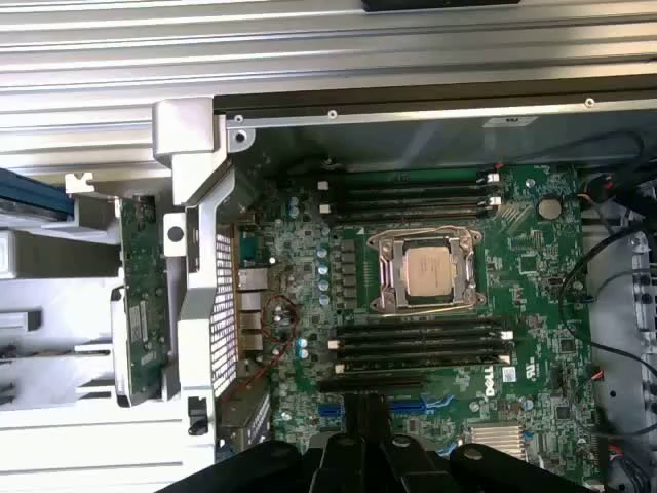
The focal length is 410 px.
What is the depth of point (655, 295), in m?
0.35
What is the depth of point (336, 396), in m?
0.35
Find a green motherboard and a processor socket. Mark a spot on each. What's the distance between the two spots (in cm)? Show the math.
Green motherboard: pixel (318, 256), depth ~ 35.9 cm
Processor socket: pixel (427, 262), depth ~ 35.2 cm
Gap in the image plane ~ 9.5 cm
Depth gap = 35.9 - 35.2 = 0.7 cm
Total distance = sqrt(gap in the image plane**2 + depth gap**2) = sqrt(9.5**2 + 0.7**2) = 9.5 cm
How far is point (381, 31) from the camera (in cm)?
39.4
